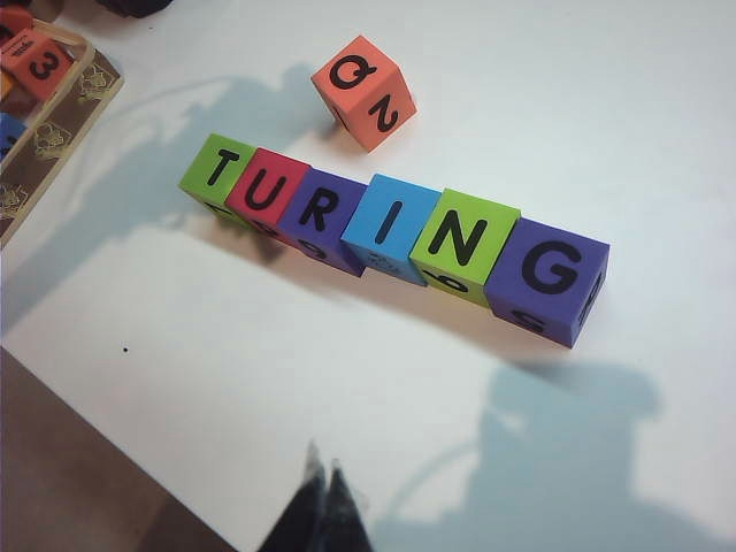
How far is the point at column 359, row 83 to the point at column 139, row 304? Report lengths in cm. 25.5 centimetres.
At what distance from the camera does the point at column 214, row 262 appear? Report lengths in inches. 16.9 inches.
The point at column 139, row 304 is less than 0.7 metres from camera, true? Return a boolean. True
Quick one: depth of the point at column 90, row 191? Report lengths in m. 0.514 metres.
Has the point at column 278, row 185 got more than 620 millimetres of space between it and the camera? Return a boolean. False
